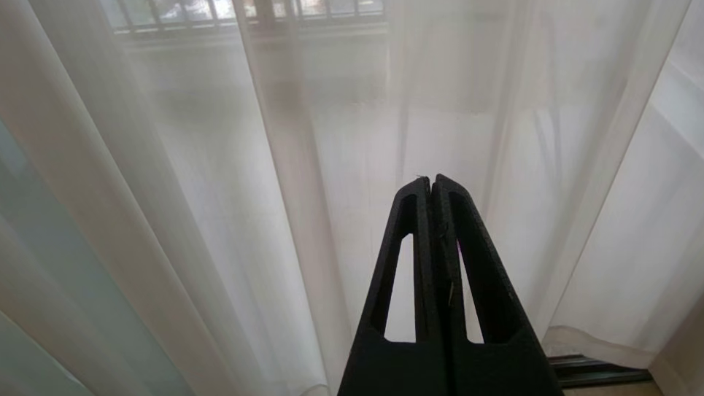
What depth does the camera see point (141, 20) at?
A. 72 centimeters B. 47 centimeters C. 31 centimeters
B.
How far back from the lens is point (344, 15)?
A. 48 centimeters B. 79 centimeters C. 131 centimeters D. 218 centimeters
A.
I want to know how far point (295, 11) is from the camera.
A. 13 centimeters B. 30 centimeters C. 47 centimeters D. 20 centimeters
C.
Give an estimate of the distance between point (141, 20) and point (232, 203).
A. 36 centimeters B. 24 centimeters C. 56 centimeters
B.
Work out how far point (150, 25) is from the camera's viewpoint.
A. 24 centimeters B. 94 centimeters C. 185 centimeters D. 48 centimeters
D.
the depth at point (186, 127)?
A. 33 centimeters B. 54 centimeters
B.
